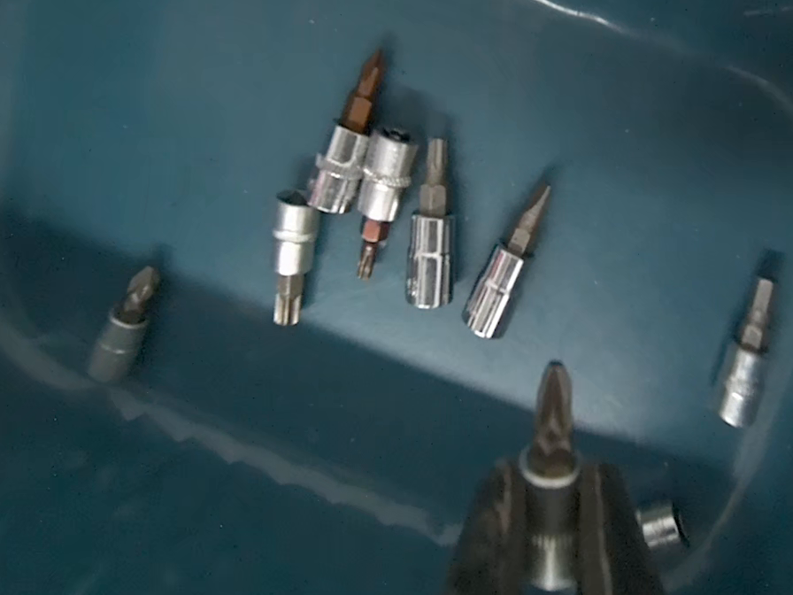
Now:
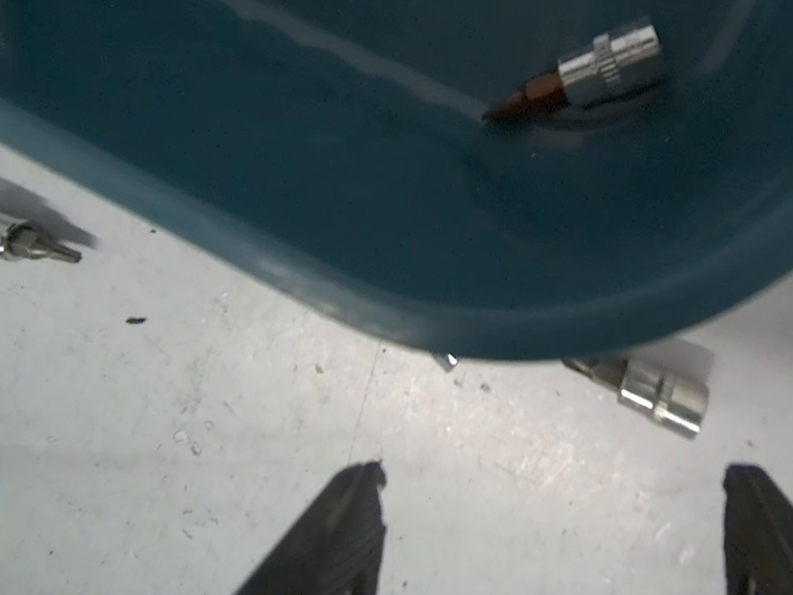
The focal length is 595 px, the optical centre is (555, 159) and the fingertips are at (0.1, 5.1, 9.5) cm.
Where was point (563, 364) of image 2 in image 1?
out of view
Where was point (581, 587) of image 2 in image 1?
out of view
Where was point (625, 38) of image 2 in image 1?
[653, 524]
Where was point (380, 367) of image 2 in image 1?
out of view
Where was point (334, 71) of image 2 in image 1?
[419, 544]
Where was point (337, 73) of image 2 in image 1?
[421, 546]
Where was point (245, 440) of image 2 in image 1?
out of view
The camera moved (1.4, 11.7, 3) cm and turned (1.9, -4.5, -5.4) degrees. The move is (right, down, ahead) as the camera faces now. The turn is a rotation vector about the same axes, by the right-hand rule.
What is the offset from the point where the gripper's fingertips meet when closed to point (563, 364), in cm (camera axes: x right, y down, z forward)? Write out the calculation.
Match in image 1: out of view, so can't triangulate
Depth ≈ 13.0 cm
Right of the camera ≈ 0.2 cm
Down from the camera ≈ 4.2 cm
From the fingertips = (right, down, depth) − fingertips = (0.2, 4.2, 13.0) − (0.1, 5.1, 9.5) = (0.1, -0.9, 3.5) cm
Would closing now pinch that exact spot? no
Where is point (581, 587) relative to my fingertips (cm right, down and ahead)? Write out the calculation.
Match in image 1: out of view, so can't triangulate
Depth ≈ 13.8 cm
Right of the camera ≈ 0.6 cm
Down from the camera ≈ 9.3 cm
From the fingertips = (right, down, depth) − fingertips = (0.6, 9.3, 13.8) − (0.1, 5.1, 9.5) = (0.5, 4.2, 4.3) cm
Would closing now pinch that exact spot? no
